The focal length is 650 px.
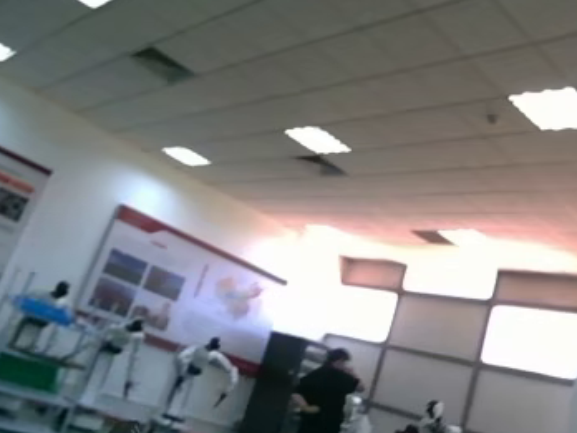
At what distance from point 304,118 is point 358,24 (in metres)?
1.964

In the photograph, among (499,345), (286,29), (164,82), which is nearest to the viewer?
(286,29)

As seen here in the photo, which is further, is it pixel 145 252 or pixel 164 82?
pixel 145 252

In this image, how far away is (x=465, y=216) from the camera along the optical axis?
7644mm

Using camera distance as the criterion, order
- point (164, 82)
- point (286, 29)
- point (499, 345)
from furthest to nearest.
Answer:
point (499, 345), point (164, 82), point (286, 29)

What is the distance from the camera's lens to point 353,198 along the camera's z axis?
329.04 inches

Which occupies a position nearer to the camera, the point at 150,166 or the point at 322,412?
the point at 322,412

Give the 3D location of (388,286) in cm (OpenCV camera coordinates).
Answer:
(157.0, 107.5, 1014.9)

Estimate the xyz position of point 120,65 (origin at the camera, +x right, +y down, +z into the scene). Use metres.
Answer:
(-1.736, -1.569, 6.817)

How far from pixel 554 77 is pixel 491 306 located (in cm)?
498.2

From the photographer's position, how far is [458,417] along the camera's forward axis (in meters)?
8.469

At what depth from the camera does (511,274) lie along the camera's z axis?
8858 mm

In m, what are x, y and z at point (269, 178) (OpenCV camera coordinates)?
(-0.238, -0.508, 8.620)

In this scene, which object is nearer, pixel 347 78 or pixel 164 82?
pixel 347 78

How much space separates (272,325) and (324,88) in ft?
17.236

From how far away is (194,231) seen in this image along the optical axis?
9702mm

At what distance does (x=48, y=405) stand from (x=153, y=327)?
2.003 meters

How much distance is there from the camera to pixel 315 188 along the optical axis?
8.460 meters

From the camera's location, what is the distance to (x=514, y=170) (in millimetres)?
6076

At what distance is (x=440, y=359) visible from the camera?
9027mm

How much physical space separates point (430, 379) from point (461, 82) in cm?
522.2

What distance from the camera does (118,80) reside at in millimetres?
7231

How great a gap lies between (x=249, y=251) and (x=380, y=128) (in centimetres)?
442.9
